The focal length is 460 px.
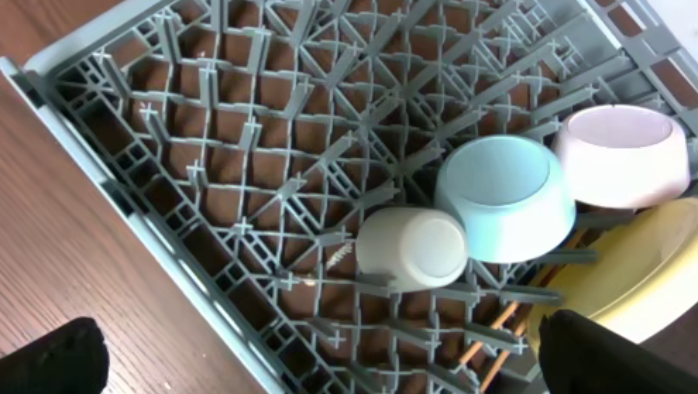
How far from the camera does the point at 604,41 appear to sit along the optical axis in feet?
1.647

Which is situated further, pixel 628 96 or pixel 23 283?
pixel 628 96

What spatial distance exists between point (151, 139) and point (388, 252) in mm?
228

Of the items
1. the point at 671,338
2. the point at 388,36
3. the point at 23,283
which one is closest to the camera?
the point at 23,283

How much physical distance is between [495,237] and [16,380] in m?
0.350

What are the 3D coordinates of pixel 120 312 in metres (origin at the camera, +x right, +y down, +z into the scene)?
(-0.195, 0.099, 0.380)

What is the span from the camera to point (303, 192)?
1.403 ft

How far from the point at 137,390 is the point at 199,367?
0.053m

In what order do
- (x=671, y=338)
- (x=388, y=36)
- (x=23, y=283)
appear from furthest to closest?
(x=671, y=338), (x=388, y=36), (x=23, y=283)

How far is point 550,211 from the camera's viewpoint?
0.371m

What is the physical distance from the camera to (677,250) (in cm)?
32.7

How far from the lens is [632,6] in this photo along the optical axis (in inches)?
18.06

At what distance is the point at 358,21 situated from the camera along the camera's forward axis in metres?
0.462

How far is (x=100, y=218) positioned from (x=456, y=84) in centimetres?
36.8

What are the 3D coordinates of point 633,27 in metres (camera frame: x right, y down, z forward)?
(0.287, -0.172, 0.473)

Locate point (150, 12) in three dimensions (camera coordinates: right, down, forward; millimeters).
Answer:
(-179, -166, 392)

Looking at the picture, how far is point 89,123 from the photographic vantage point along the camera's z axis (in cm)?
37.9

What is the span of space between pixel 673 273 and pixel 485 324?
0.184 m

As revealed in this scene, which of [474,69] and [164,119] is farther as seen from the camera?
[474,69]

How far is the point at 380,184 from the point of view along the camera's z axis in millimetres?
451

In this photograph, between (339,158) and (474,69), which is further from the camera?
(474,69)

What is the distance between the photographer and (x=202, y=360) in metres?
0.393

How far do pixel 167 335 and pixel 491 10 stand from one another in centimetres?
46.4
